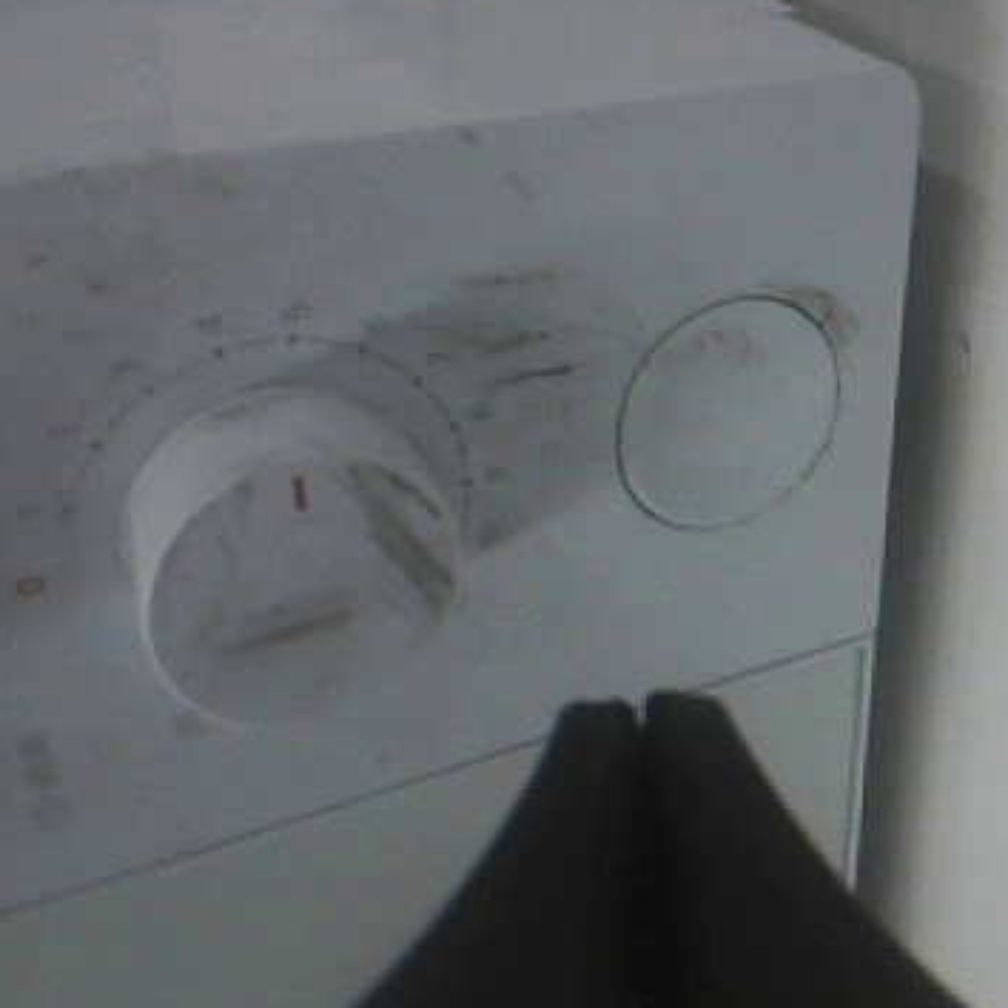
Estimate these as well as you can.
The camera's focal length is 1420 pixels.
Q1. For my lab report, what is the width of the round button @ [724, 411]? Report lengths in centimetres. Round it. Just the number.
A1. 4

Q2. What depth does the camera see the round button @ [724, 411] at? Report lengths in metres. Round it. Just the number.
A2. 0.20

